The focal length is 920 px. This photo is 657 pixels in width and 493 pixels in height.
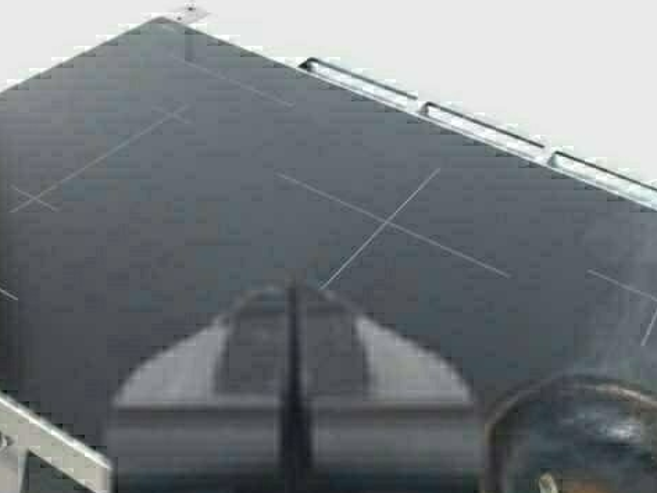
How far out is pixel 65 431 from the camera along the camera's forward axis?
22.89 inches

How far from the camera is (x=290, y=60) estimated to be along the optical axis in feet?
3.166

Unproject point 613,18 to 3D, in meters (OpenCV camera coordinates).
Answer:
(0.248, -0.199, 0.817)

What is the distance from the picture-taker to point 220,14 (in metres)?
1.006

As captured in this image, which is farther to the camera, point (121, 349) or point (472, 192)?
point (472, 192)

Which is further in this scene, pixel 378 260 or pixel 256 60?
pixel 256 60

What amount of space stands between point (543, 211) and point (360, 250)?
18.6 centimetres

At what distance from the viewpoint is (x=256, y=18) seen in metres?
0.989

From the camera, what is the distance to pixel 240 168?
31.71 inches

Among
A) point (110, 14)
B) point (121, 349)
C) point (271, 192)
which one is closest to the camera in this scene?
point (121, 349)

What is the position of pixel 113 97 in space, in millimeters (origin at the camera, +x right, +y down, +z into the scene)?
(-201, -139, 864)

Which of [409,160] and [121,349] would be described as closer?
[121,349]

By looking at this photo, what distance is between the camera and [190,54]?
0.947 metres

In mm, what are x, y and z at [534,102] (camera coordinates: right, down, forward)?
(197, -138, 893)

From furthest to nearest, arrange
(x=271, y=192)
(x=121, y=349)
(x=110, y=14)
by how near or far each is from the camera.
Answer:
(x=110, y=14)
(x=271, y=192)
(x=121, y=349)

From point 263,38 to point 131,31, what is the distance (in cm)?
13.8

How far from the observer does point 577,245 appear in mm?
789

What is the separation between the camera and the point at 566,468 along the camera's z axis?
59.8 centimetres

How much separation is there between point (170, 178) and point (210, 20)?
0.294 metres

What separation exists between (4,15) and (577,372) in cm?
73.7

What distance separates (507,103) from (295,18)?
238 mm

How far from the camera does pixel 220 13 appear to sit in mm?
1005

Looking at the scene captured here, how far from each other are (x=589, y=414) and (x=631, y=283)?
0.180 m
